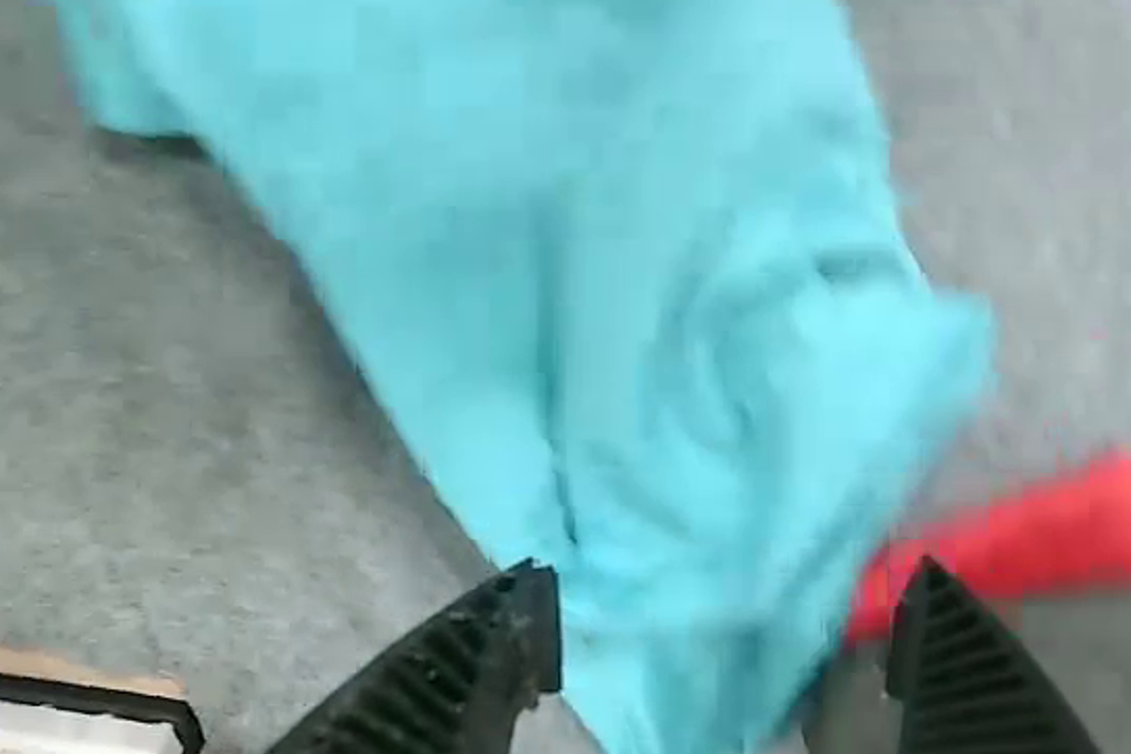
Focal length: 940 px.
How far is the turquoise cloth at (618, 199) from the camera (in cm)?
23.8
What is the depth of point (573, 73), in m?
0.23
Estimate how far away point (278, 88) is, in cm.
22.1
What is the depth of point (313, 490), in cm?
25.5
